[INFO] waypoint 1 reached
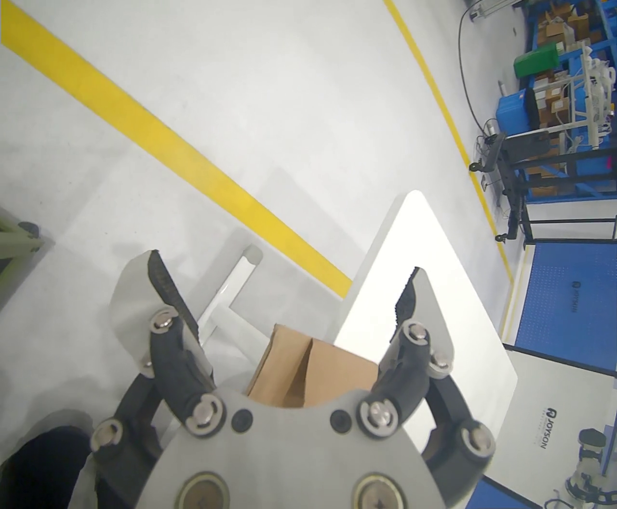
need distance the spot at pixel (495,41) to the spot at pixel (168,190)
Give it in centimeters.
370.7
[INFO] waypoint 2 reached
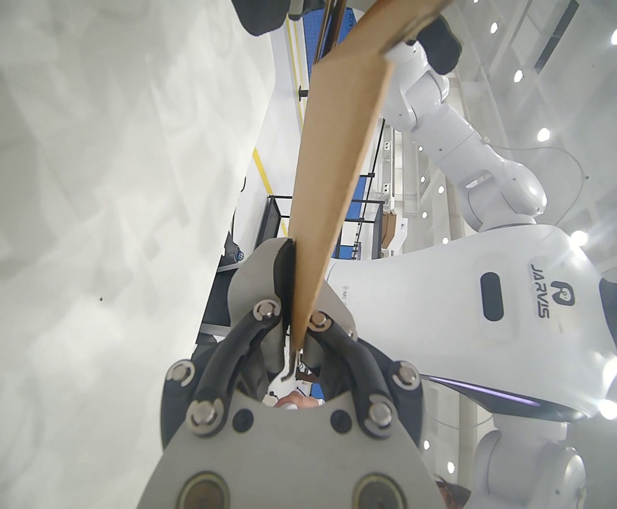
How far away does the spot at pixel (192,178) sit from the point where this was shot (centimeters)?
27.4
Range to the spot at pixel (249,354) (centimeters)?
8.0
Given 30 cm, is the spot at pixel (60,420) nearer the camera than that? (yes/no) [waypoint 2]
Yes
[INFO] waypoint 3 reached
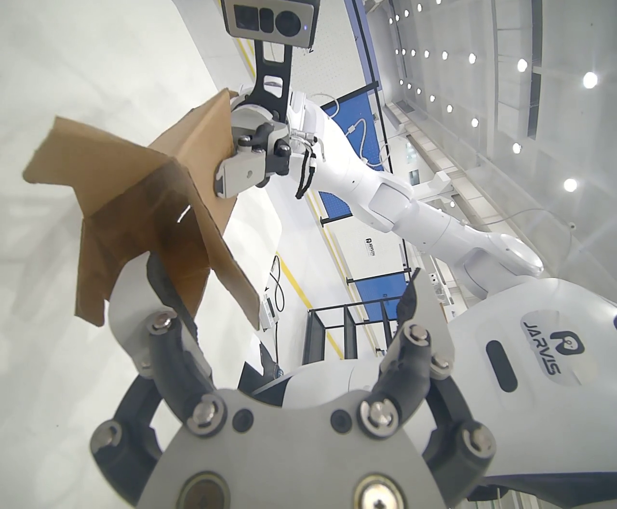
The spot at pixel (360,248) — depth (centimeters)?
376.6
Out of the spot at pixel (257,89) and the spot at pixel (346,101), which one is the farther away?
spot at pixel (346,101)
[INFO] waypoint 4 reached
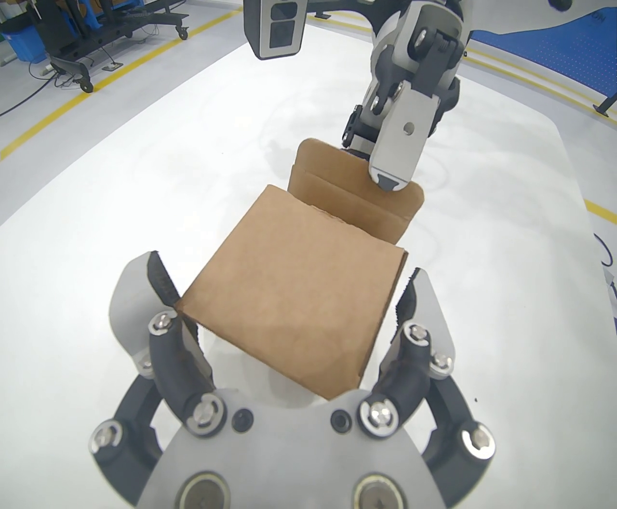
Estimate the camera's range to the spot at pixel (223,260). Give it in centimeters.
10.7
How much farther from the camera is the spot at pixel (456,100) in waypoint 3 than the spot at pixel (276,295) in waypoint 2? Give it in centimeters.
439.5
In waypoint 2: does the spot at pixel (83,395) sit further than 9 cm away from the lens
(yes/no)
Yes
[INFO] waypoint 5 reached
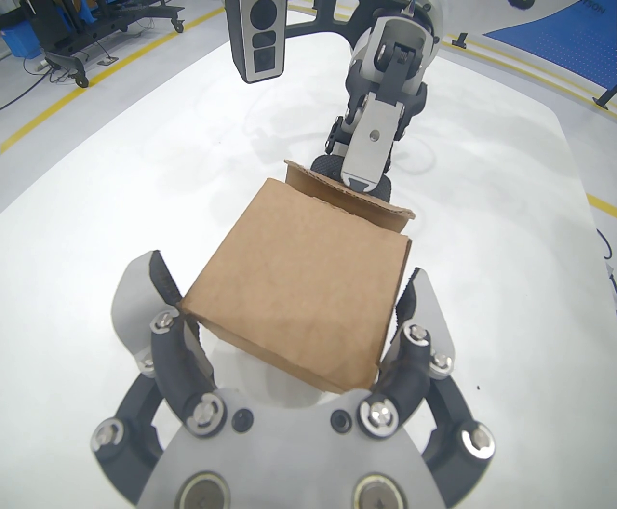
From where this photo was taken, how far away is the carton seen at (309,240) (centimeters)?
11.2
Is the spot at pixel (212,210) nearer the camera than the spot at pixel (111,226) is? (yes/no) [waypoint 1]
No
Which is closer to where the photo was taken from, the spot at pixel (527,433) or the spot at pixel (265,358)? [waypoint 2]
spot at pixel (265,358)
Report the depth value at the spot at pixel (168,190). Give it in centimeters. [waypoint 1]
66.4
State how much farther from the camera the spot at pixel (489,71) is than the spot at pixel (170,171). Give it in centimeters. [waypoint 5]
157.6
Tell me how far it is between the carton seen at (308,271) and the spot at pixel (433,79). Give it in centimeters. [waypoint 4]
11.0
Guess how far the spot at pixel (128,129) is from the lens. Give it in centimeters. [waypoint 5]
24.8
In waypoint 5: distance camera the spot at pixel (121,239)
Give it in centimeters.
18.6
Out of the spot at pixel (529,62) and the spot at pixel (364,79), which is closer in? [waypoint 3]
spot at pixel (364,79)
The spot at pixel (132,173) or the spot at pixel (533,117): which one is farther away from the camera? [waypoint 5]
spot at pixel (533,117)
